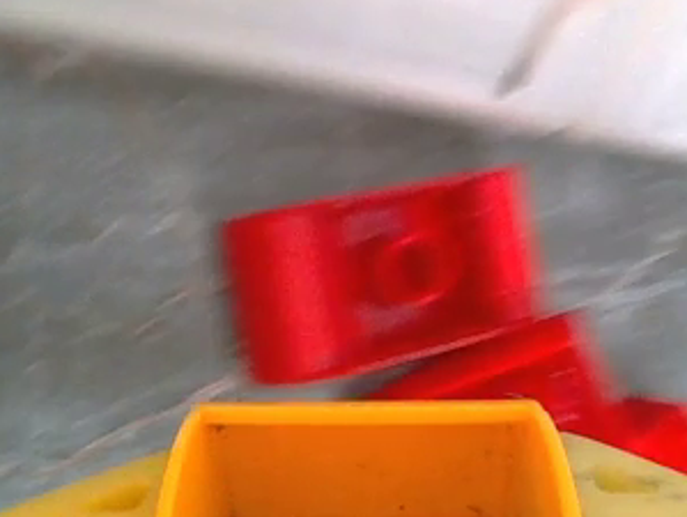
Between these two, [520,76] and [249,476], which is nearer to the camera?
[249,476]

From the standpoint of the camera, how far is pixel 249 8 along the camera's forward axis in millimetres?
143

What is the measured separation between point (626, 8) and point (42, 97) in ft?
0.352

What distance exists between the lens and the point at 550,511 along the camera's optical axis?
7.3cm

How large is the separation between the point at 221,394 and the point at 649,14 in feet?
0.347

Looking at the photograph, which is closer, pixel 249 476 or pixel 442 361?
pixel 249 476

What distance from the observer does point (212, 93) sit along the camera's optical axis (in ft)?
0.587

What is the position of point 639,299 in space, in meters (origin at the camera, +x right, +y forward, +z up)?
(0.070, 0.212, -0.009)

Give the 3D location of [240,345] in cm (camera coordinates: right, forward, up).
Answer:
(-2.0, 17.9, -1.7)

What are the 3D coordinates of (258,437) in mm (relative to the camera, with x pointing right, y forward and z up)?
(-8, 84, -16)

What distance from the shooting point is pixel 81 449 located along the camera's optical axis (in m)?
0.169

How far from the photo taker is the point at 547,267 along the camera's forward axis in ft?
0.669

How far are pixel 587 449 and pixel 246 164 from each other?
109 millimetres

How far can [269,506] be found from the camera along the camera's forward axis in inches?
3.45

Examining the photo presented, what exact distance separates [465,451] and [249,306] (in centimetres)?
9.4

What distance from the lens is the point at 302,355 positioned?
0.538 ft

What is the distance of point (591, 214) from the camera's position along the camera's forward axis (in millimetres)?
208

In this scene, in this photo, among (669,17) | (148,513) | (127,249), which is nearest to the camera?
(148,513)

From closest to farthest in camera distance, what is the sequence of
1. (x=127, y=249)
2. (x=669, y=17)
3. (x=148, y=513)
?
(x=148, y=513)
(x=669, y=17)
(x=127, y=249)

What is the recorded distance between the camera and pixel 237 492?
0.084 m

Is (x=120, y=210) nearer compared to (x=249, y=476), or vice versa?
(x=249, y=476)

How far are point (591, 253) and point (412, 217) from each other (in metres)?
0.058

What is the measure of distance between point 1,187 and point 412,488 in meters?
0.111
